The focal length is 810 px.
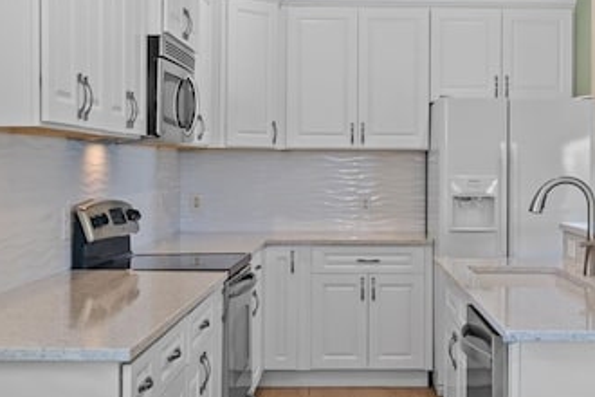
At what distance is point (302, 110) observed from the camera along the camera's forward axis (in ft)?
16.5

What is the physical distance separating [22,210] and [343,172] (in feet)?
8.99

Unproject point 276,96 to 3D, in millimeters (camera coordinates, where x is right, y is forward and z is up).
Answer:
(-124, 4997, 629)

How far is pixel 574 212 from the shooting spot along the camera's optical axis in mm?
4421

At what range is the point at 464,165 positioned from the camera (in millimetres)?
4471

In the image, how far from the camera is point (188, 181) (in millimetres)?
5414

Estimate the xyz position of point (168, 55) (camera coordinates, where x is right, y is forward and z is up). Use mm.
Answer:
(-528, 3376, 592)

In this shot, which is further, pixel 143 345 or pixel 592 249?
pixel 592 249

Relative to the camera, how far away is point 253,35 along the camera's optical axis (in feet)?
16.1

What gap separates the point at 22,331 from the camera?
212 cm

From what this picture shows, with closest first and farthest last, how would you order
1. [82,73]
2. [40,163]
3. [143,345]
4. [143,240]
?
[143,345]
[82,73]
[40,163]
[143,240]

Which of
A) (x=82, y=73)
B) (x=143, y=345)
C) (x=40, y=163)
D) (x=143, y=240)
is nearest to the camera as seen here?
(x=143, y=345)

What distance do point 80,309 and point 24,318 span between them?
186 mm

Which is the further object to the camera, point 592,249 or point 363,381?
point 363,381

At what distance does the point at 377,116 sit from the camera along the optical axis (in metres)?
4.99

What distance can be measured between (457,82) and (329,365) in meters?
1.88

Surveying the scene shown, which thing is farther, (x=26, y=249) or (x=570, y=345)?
(x=26, y=249)

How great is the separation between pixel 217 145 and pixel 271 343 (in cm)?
122

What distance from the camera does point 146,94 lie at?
3.26 m

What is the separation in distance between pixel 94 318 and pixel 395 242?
2700 mm

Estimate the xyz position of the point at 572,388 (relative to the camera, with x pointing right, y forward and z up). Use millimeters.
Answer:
(721, 2083, -499)

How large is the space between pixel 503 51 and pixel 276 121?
1473 millimetres

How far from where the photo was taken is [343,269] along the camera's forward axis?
15.7ft
